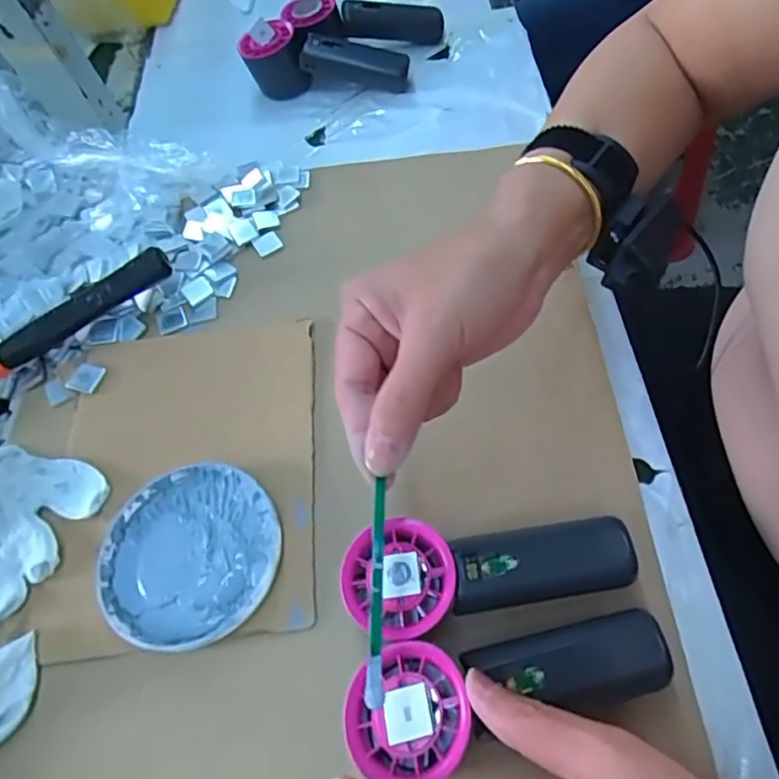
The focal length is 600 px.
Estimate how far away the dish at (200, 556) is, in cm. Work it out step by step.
Edges: (190, 465), (190, 651)
Real size ≈ 10.9 cm
Size in pixels = 651 - 465 = 186 px
Distance from the camera = focal length * real size / size in pixels = 600 * 10.9 / 186 = 35.2 cm
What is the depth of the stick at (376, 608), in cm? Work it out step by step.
Edges: (377, 478), (374, 711)
Real size ≈ 9.5 cm
Size in pixels = sqrt((377 - 374)^2 + (711 - 478)^2) = 233 px
Distance from the camera = focal length * real size / size in pixels = 600 * 9.5 / 233 = 24.5 cm
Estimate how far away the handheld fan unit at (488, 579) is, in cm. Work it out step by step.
Edges: (341, 596), (625, 526)
Real size ≈ 16.0 cm
Size in pixels = sqrt((625 - 341)^2 + (596 - 526)^2) = 292 px
Distance from the camera = focal length * real size / size in pixels = 600 * 16.0 / 292 = 32.9 cm
